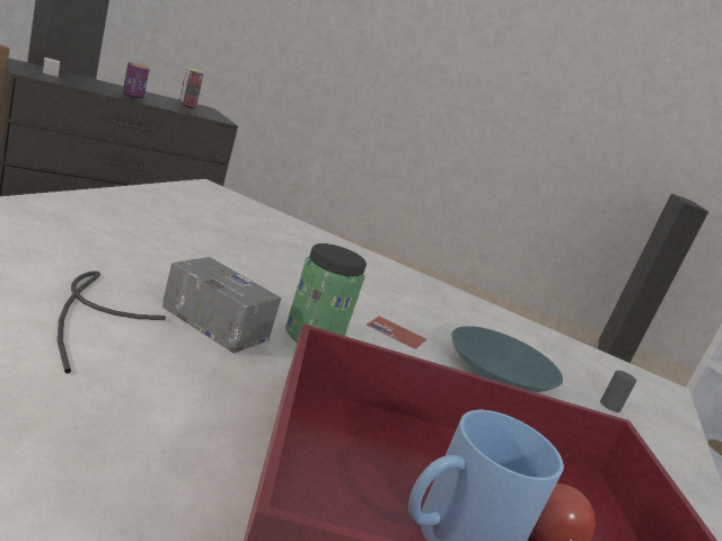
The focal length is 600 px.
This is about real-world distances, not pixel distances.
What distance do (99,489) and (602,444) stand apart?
548 millimetres

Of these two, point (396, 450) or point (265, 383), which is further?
point (265, 383)

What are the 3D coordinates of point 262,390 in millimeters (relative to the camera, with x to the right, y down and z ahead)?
(-109, 132, 662)

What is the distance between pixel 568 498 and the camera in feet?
1.782

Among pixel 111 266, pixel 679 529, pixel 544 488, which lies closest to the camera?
pixel 544 488

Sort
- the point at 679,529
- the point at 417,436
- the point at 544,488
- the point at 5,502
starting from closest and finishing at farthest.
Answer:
1. the point at 5,502
2. the point at 544,488
3. the point at 679,529
4. the point at 417,436

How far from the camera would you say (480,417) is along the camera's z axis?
0.547 m

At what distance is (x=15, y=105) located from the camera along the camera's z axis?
187.8cm

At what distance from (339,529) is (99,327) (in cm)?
40.9

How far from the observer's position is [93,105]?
78.17 inches

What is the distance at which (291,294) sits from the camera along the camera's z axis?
0.936 metres

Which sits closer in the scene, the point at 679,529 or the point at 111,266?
the point at 679,529

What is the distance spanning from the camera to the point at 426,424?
69.9 cm

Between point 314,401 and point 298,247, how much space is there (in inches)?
20.96

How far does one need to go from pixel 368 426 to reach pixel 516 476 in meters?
0.220

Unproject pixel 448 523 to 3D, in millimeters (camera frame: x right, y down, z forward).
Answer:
(73, 211, 501)

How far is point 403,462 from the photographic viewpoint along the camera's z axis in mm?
615

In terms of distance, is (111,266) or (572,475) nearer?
(572,475)

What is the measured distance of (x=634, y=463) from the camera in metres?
0.663

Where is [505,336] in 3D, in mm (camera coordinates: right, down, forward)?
(235, 107, 973)

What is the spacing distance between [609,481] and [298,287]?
441 millimetres

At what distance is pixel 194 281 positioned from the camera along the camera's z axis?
73.1cm

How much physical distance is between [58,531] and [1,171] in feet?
6.143
